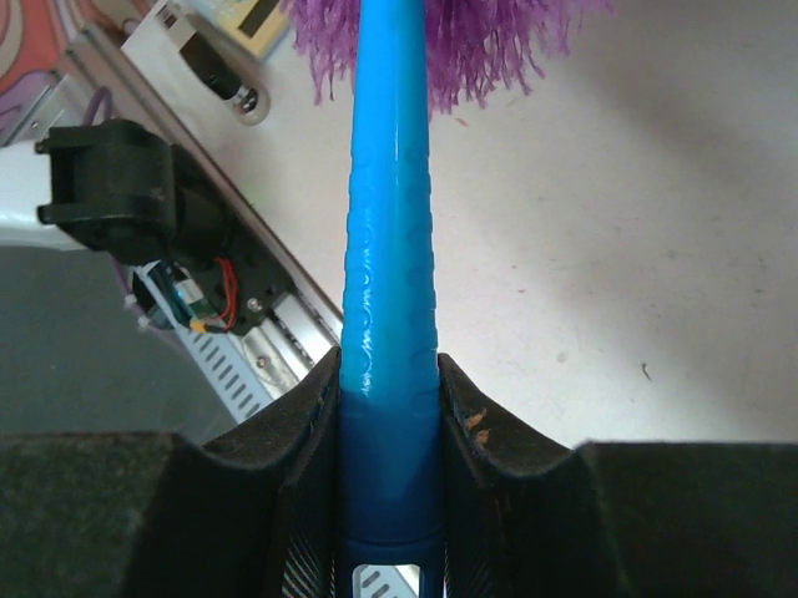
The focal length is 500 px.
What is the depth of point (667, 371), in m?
0.325
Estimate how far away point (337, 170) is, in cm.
42.3
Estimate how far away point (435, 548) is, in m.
0.098
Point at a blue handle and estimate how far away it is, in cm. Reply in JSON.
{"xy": [392, 472], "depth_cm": 9.7}
